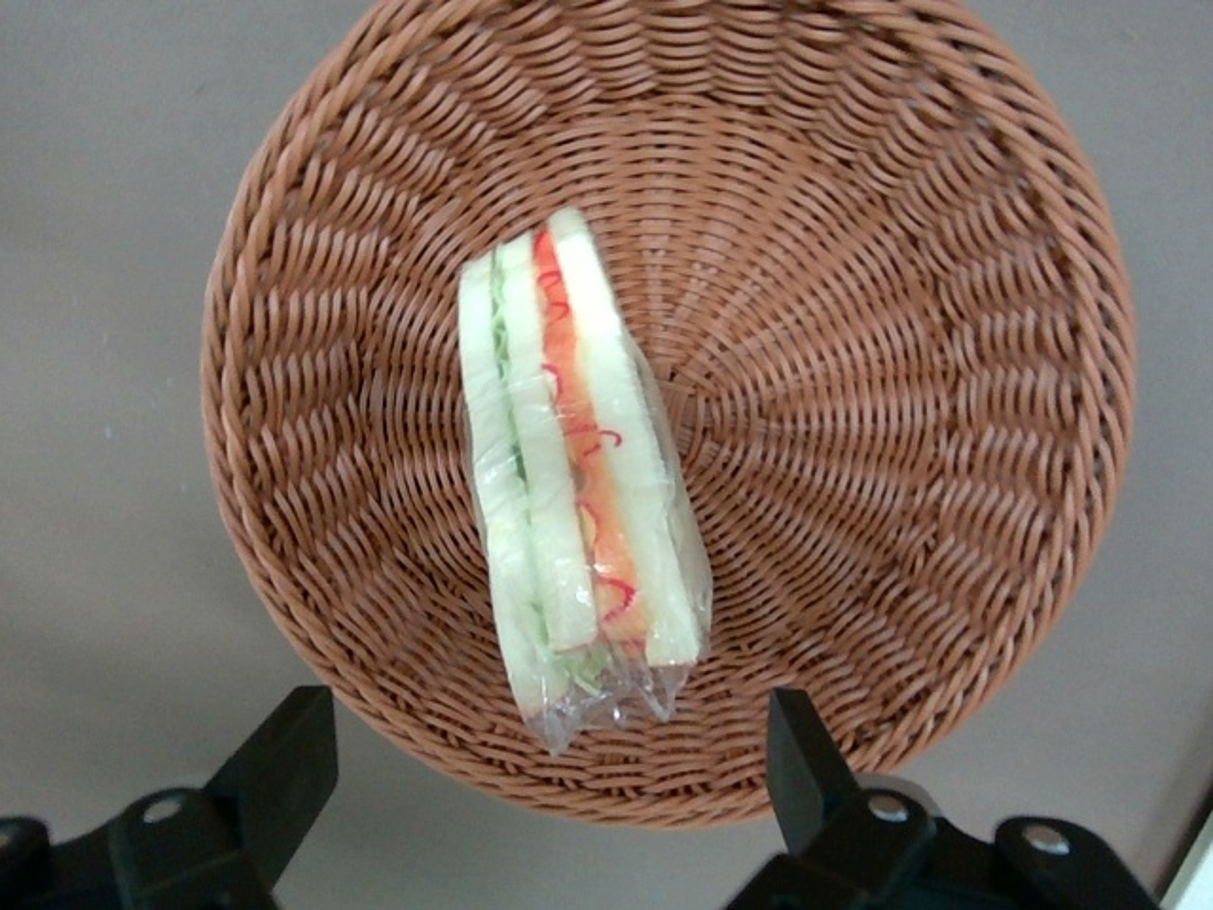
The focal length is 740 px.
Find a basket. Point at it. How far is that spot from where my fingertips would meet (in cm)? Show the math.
Where the fingertips would meet: at (557, 700), depth ≈ 16.3 cm
Basket: at (840, 200), depth ≈ 24.8 cm
Forward = object depth - fingertip depth = 24.8 - 16.3 = 8.5 cm
Right of the fingertips ≈ 9.0 cm
Down from the fingertips ≈ -14.2 cm
Straight-line distance = √(forward² + right² + down²) = √(8.5² + 9.0² + (-14.2)²) = 18.8 cm
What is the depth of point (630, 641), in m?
0.175
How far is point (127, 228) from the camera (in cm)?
27.7
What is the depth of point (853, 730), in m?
0.263
